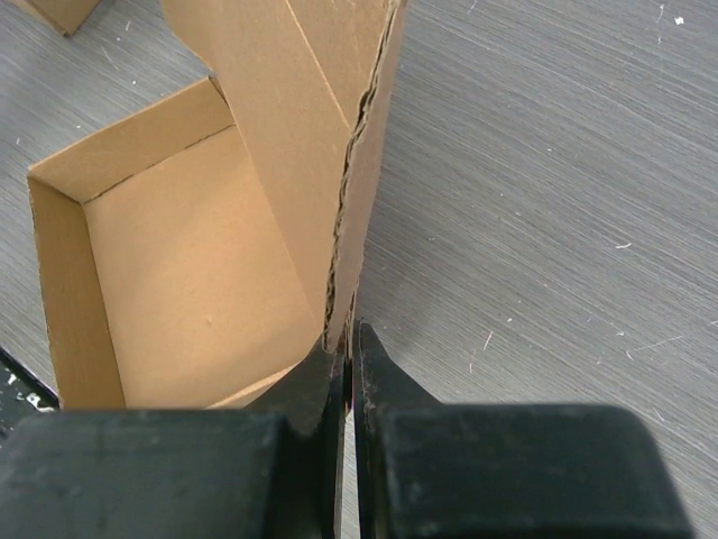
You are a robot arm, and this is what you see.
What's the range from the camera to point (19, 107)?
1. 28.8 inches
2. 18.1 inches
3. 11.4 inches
2.
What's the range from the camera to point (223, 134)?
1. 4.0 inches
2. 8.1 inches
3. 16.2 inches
3.
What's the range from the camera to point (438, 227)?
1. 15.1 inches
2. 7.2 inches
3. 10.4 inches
1.
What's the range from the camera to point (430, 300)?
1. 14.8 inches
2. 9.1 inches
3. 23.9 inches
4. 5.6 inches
1.
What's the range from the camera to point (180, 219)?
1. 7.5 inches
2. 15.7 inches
2.
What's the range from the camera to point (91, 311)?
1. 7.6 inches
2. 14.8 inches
2.
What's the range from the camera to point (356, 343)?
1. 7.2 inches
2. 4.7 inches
2.
